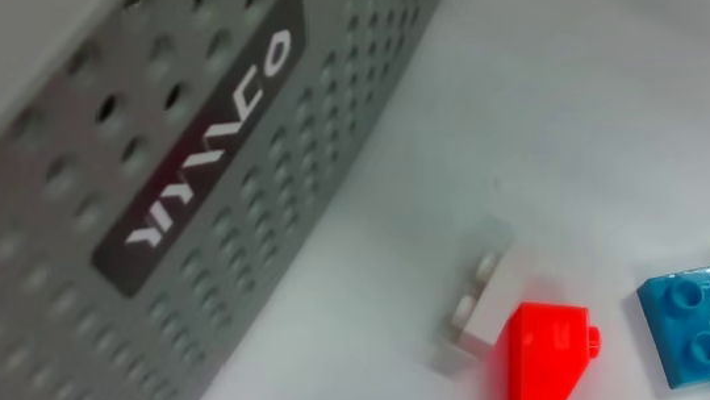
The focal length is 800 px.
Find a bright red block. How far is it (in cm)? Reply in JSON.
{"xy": [554, 340], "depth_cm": 21.5}
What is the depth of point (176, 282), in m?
0.149
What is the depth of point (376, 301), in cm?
23.0
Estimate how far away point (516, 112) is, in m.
0.253
